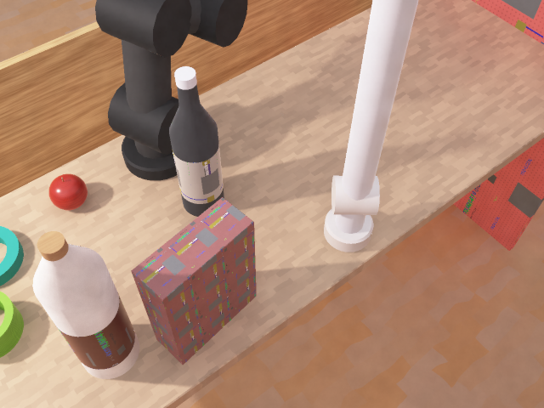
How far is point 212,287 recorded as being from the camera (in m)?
0.81

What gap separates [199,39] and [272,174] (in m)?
0.48

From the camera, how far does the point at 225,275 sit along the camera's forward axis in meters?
0.82

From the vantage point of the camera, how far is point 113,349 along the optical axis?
81.5 centimetres

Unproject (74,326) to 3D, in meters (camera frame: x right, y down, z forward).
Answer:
(-0.245, 0.152, 0.731)

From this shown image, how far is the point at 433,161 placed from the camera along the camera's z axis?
1.14 m

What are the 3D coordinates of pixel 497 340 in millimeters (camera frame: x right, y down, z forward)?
(624, 377, 1628)

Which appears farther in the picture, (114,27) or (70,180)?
(70,180)

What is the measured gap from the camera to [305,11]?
158.5cm

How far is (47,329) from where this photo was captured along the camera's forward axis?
3.039ft

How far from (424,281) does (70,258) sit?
1271mm

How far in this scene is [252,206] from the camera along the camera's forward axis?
107.0 centimetres

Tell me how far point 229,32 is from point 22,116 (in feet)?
1.70

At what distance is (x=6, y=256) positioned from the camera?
38.45 inches

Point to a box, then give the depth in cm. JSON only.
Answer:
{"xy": [199, 279], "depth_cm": 76.3}

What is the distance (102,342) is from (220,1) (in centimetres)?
54.8

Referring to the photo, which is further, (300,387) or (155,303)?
(300,387)

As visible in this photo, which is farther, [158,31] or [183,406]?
[183,406]
